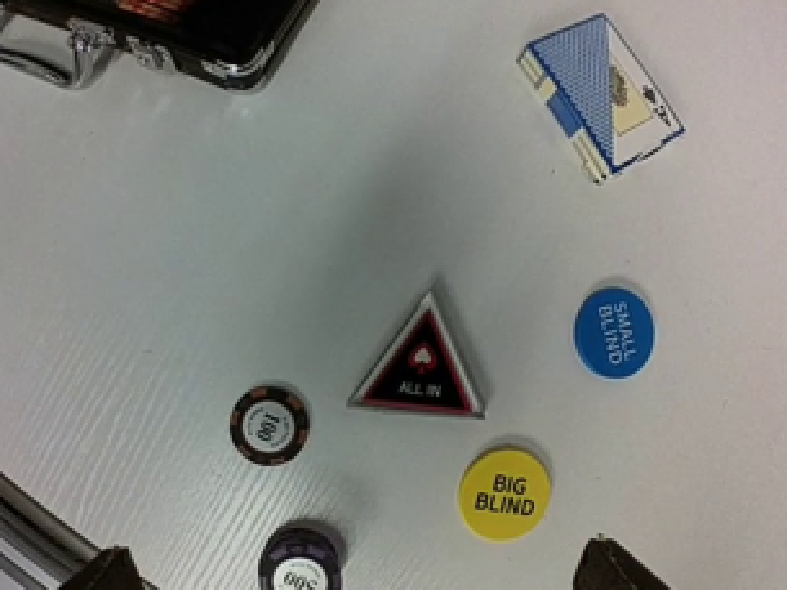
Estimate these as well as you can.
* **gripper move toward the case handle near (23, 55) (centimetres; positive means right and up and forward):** [-20.6, +9.3, +27.2]
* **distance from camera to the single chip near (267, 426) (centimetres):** 27.9
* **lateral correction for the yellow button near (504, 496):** right
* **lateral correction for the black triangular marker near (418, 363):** right
